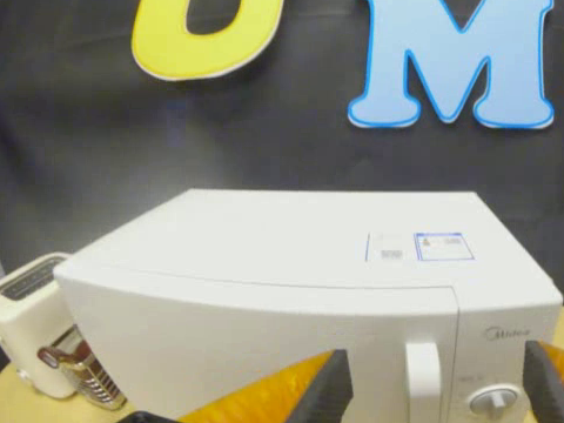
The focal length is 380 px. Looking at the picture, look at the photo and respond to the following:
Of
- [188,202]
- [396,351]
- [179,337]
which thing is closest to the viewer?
[396,351]

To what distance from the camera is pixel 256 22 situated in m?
0.572

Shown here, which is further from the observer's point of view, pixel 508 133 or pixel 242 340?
pixel 508 133

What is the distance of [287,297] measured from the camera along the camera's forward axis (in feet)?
0.865

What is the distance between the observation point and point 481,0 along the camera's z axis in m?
0.480

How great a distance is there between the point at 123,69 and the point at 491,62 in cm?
67.0

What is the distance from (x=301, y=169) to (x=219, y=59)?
0.857ft

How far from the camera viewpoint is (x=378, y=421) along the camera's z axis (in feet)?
0.933

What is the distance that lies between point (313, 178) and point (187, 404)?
444 millimetres

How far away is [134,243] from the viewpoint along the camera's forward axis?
372 millimetres

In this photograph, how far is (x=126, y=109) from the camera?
2.107ft

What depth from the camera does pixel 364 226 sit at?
0.377 meters

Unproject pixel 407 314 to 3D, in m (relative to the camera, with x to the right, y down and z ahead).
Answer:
(0.078, 0.079, 0.231)

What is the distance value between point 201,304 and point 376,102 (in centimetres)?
46.7

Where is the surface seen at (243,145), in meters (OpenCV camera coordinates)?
(-0.069, -0.124, 0.634)

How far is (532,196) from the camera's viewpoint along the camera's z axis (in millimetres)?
543

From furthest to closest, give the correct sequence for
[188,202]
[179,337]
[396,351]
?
[188,202] → [179,337] → [396,351]

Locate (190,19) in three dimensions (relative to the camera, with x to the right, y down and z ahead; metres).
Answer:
(-0.202, -0.376, 0.599)

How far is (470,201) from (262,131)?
14.30 inches

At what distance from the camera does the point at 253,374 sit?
11.14 inches

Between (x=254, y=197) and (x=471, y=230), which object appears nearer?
(x=471, y=230)

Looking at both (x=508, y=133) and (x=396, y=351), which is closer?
(x=396, y=351)

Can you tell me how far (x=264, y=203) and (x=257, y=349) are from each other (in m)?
0.247
